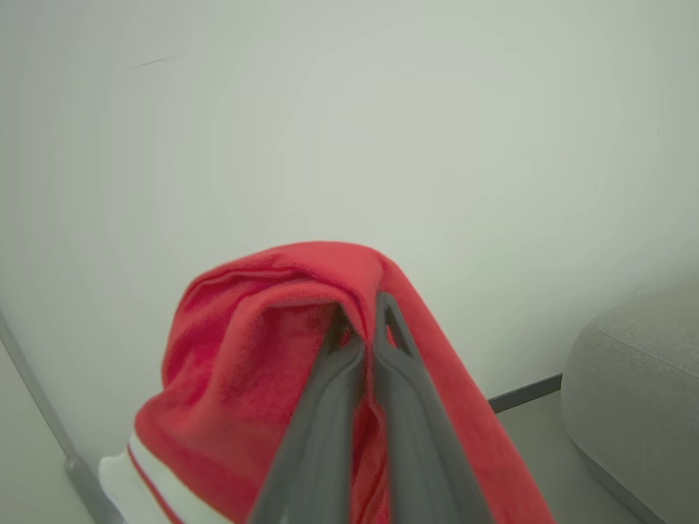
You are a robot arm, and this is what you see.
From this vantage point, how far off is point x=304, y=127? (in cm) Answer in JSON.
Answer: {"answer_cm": 67.9}
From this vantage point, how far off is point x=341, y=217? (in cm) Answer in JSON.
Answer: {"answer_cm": 73.1}
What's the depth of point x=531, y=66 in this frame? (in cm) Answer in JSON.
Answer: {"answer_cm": 71.5}
